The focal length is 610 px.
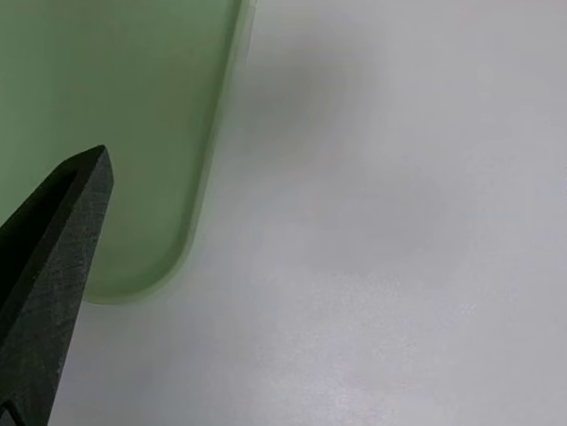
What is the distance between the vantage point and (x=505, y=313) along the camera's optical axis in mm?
272

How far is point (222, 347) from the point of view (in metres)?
0.262

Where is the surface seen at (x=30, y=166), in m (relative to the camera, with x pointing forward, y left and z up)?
(0.252, 0.106, 0.020)

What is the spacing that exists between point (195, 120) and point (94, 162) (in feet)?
0.494

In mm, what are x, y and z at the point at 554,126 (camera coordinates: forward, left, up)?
(271, -123, 39)

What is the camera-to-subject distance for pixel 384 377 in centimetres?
26.8

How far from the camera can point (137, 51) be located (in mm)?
254

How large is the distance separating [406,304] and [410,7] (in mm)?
131

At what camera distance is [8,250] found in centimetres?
8.8

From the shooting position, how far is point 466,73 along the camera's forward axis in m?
0.267

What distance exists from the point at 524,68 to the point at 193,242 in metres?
0.167

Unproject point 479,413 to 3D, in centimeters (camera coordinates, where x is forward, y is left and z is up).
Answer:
(27.2, -8.7, -9.0)

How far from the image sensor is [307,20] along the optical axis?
0.260 meters

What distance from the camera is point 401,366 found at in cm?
26.9

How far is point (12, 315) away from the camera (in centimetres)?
7.7

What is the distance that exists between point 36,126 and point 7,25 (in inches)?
1.71

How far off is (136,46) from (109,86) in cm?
2.0

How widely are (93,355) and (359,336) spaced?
11.4cm
